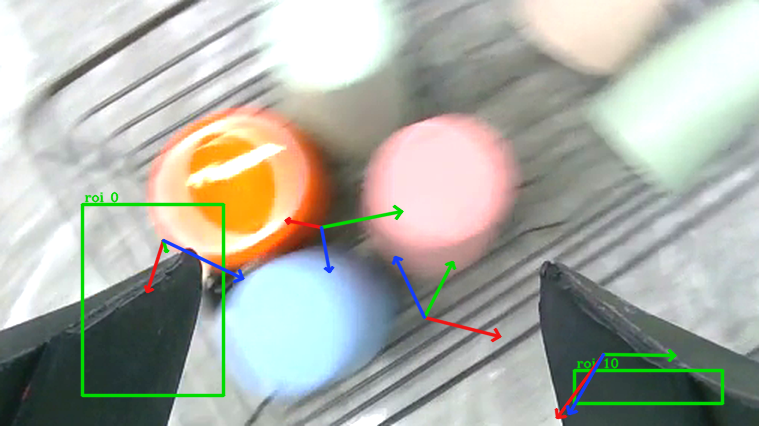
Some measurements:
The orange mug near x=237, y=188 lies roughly 0.188 meters from the fingertips.
